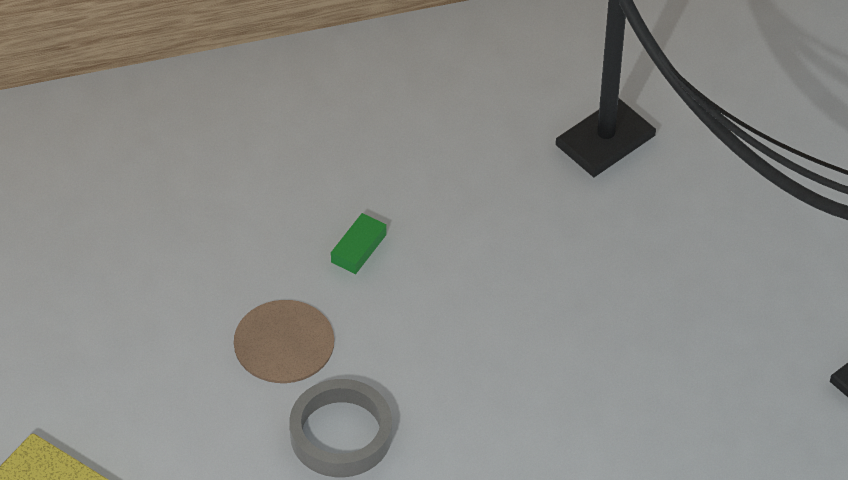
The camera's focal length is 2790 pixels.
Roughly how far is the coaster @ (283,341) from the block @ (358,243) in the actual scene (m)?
They're about 0.14m apart.
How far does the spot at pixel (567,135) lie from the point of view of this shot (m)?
It's 2.90m away.
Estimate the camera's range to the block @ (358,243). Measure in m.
Roughly 2.81m from the viewpoint.
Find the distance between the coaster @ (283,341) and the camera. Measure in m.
Roughly 2.75m from the viewpoint.
